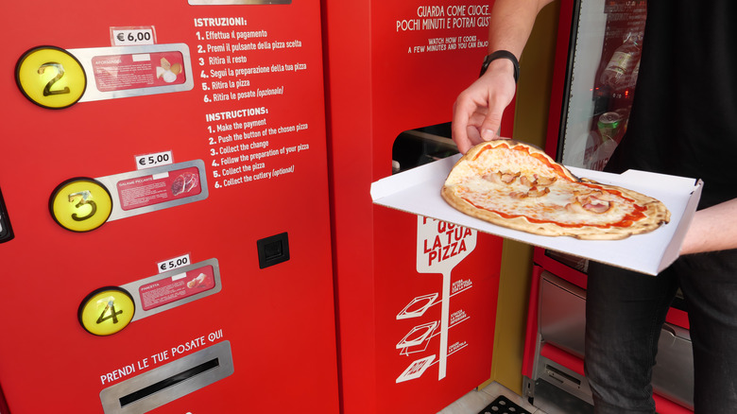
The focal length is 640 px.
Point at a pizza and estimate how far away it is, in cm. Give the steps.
Pixel: (545, 196)
Edge pixels: (451, 173), (666, 222)
Size in the image = √((666 − 451)² + (222 − 173)²) = 221 px
True size ≈ 27.1 cm
Distance = focal length × true size ÷ size in the image = 640 × 27.1 ÷ 221 = 78.5 cm
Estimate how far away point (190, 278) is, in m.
0.724
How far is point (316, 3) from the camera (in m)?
0.743
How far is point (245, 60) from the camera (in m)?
0.703
